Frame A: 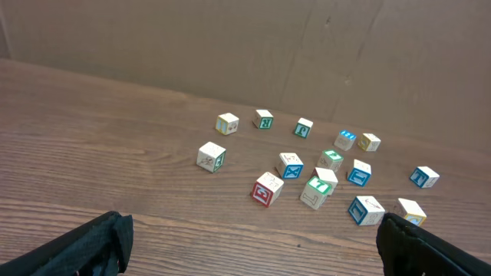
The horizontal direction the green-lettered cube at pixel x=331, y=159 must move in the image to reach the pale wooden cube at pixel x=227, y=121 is left.
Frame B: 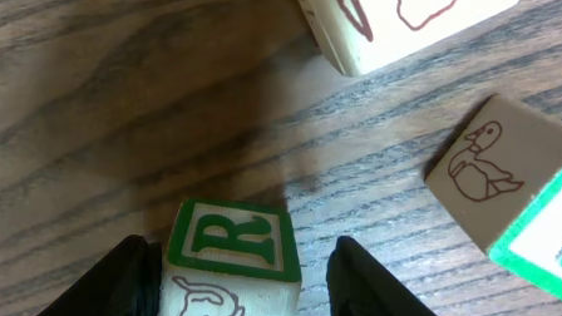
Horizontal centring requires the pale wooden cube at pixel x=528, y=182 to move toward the left.
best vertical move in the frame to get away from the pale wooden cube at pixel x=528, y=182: down
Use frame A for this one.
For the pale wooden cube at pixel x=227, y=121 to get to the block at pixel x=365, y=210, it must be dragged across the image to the right.
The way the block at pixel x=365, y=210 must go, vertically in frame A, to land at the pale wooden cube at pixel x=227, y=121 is up.
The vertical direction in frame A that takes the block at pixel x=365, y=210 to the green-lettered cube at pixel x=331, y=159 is up.
